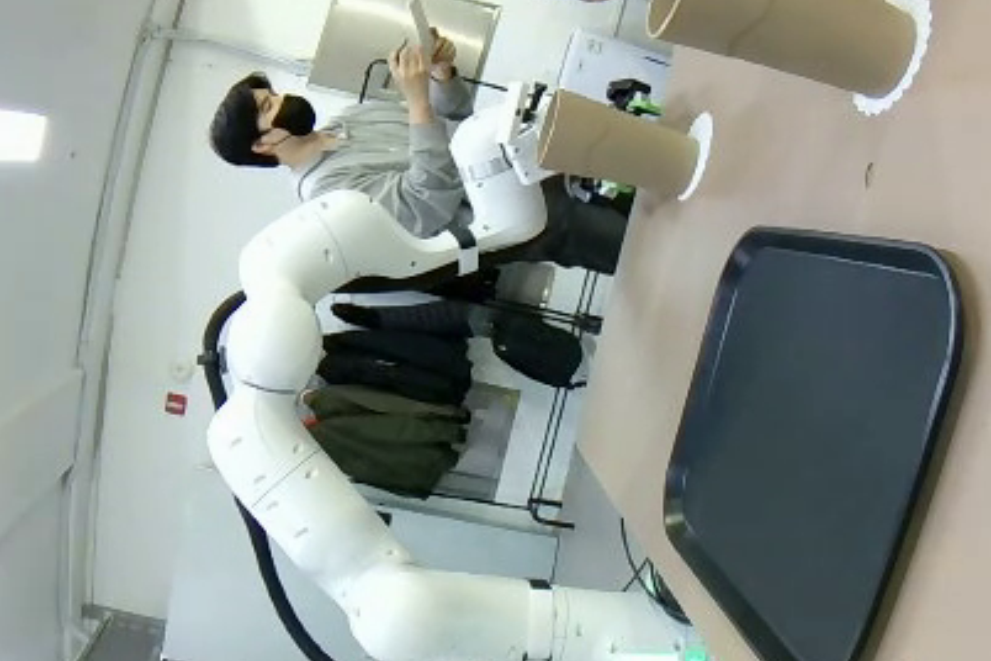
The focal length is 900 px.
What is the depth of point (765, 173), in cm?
71.7
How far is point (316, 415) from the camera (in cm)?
415.0
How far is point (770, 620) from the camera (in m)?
0.566
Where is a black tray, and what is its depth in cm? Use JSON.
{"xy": [834, 331], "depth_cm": 55.8}
